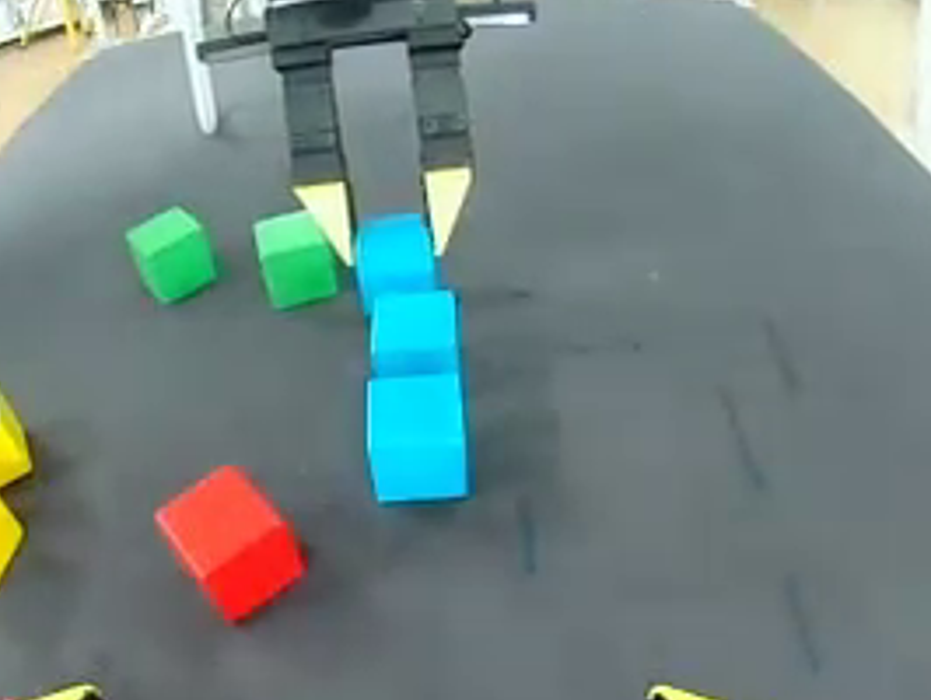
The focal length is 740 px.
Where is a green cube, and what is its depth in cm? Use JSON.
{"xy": [173, 246], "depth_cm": 32.1}
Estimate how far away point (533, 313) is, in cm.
30.3
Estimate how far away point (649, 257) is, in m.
0.323
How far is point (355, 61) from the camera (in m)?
0.529
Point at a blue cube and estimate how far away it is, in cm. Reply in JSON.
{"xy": [421, 463], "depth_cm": 23.3}
